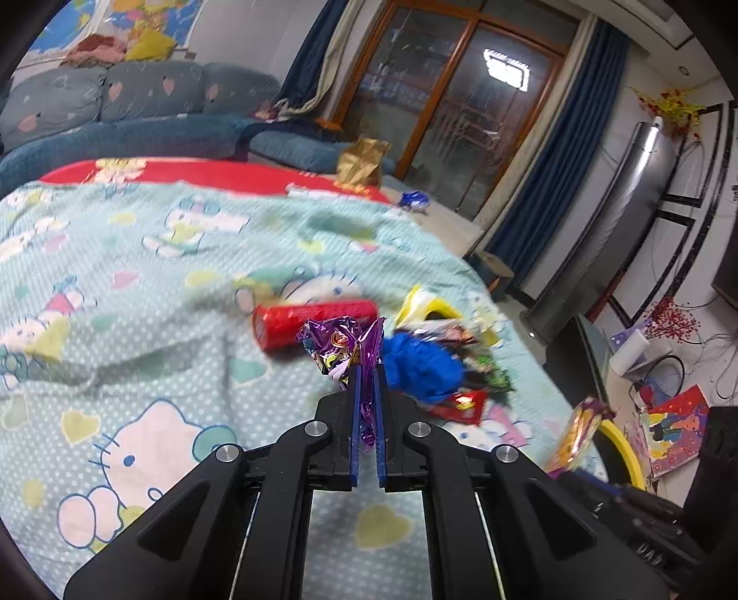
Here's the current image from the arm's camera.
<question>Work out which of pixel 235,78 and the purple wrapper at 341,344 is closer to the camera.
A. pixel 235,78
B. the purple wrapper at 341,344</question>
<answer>B. the purple wrapper at 341,344</answer>
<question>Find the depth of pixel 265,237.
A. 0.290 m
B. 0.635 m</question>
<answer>A. 0.290 m</answer>
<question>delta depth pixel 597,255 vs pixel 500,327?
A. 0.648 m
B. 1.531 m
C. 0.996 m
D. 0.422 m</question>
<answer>C. 0.996 m</answer>
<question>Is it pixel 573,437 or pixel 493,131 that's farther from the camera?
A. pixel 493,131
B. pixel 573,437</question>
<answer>A. pixel 493,131</answer>
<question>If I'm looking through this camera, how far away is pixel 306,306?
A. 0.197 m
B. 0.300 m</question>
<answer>A. 0.197 m</answer>
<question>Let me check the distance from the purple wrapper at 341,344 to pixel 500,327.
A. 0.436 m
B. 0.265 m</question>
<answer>B. 0.265 m</answer>
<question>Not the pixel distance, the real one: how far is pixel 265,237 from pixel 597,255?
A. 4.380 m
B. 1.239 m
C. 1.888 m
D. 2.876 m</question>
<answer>C. 1.888 m</answer>
